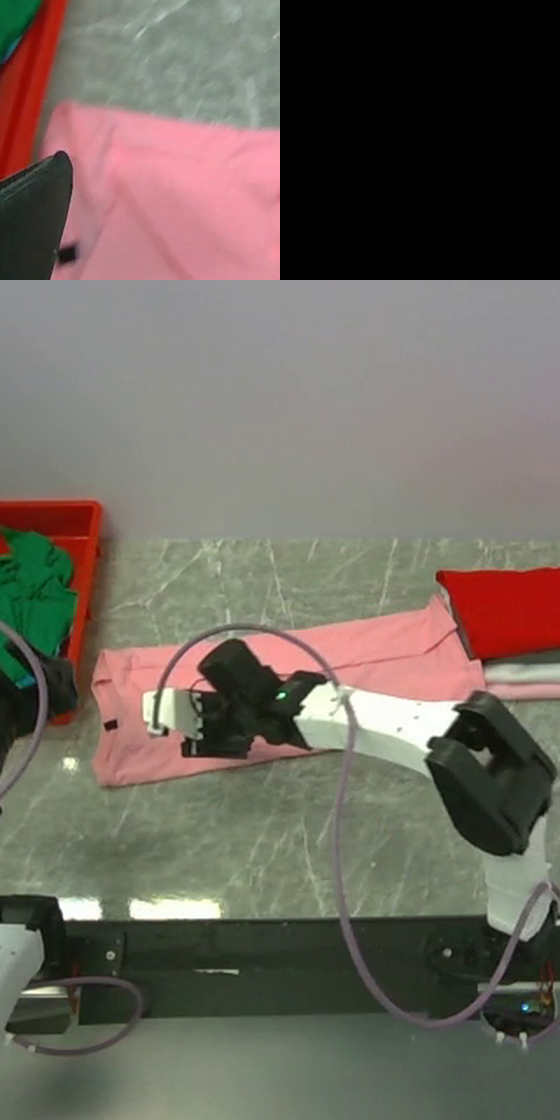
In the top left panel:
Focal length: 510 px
Query: Tell me the distance between the point at (x=234, y=31) and the shirt near (x=250, y=225).
Options: 0.247 meters | 0.122 meters | 0.060 meters
Result: 0.247 meters
Query: Find the distance between the point at (x=138, y=138) and the point at (x=67, y=43).
Options: 0.124 meters | 0.082 meters | 0.188 meters
Result: 0.124 meters
Query: What's the distance to the point at (x=81, y=20) from the camera position?
Options: 0.361 meters | 0.562 meters
Result: 0.562 meters
Query: How far from the camera would you say the shirt near (x=250, y=225) is?
Options: 0.516 meters | 0.887 meters
Result: 0.516 meters
